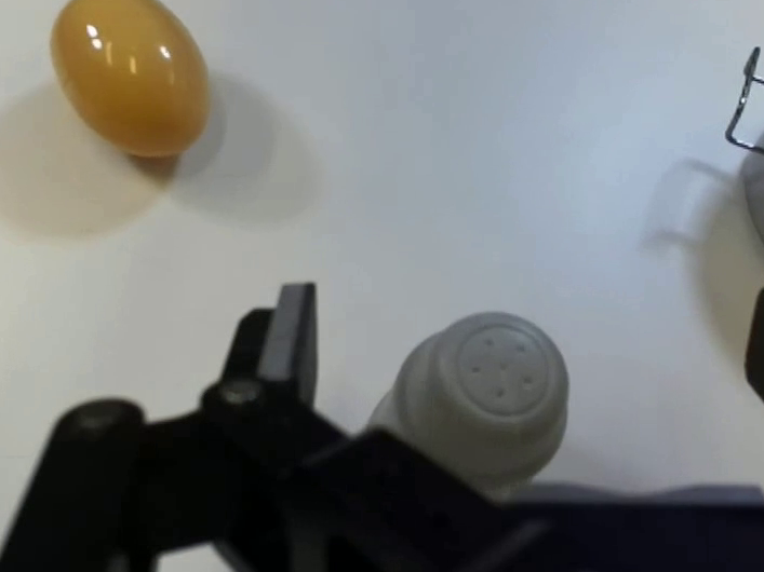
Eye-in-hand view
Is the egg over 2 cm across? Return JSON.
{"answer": true}

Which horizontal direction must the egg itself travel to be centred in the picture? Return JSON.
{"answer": "right"}

